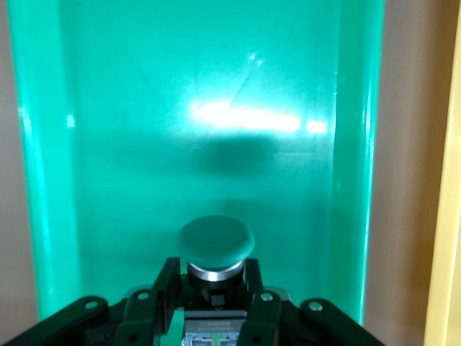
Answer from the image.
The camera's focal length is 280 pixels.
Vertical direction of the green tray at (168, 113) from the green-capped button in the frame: up
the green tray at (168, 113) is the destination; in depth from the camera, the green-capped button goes farther
